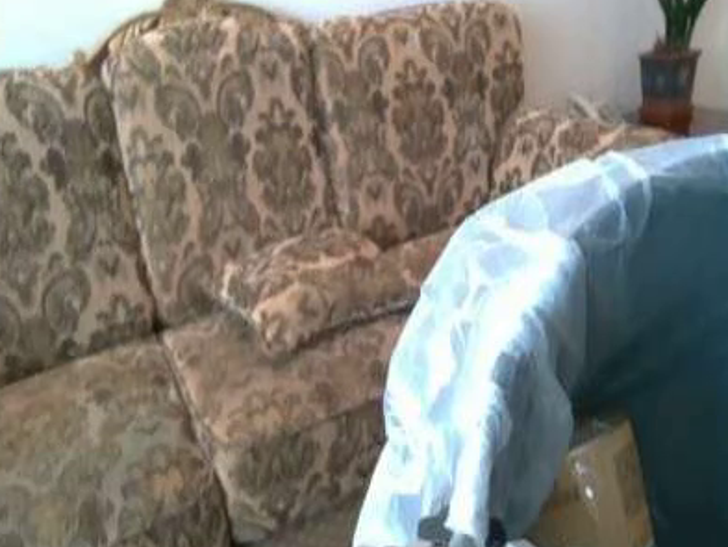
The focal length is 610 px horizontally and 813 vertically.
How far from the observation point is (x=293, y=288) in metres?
1.374

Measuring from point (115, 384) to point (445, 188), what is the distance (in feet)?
3.460

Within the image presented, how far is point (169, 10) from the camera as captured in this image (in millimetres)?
1730

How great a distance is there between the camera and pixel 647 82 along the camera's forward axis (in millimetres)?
2602

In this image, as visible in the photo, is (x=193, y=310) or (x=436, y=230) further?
(x=436, y=230)

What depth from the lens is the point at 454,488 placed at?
19.5 cm

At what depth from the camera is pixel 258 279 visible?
1451 millimetres

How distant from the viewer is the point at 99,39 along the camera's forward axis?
1.774 m

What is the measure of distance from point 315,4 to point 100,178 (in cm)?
83.4

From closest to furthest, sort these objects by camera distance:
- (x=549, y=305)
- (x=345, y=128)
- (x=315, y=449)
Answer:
(x=549, y=305) → (x=315, y=449) → (x=345, y=128)

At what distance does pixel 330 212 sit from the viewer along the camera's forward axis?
180.7 cm

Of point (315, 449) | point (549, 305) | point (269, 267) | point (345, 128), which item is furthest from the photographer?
point (345, 128)

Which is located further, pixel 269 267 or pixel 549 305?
pixel 269 267

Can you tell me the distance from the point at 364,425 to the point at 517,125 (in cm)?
111.8

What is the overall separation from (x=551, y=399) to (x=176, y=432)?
1123mm

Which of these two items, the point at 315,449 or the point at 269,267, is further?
the point at 269,267

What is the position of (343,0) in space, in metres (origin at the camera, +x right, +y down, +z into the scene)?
(-0.061, -0.676, 2.078)

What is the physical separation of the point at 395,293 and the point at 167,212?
2.011ft

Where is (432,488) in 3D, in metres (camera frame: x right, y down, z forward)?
(0.024, 0.056, 0.207)

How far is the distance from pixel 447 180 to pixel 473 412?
69.86 inches

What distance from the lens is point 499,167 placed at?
6.580 feet

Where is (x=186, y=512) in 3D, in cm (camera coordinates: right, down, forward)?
(-31.9, 32.5, 110.8)

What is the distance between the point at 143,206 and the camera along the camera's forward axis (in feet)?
5.255
